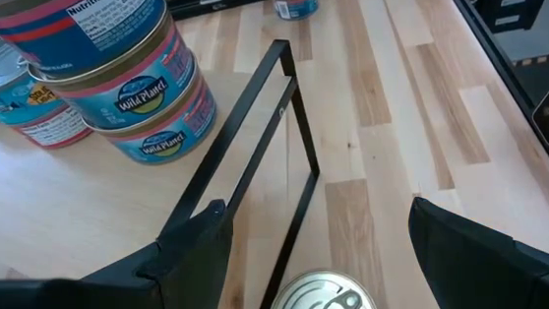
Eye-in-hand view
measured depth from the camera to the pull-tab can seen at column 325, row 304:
0.248 metres
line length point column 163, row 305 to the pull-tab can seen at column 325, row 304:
0.216 metres
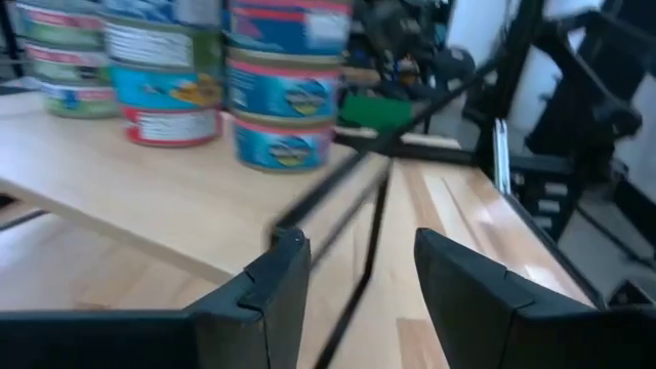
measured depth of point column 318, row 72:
0.221 metres
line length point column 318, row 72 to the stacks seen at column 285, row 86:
0.024 metres
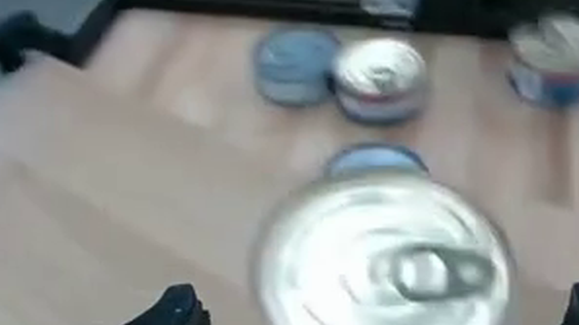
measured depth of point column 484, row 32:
0.664 metres
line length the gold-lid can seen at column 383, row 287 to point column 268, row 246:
0.041 metres
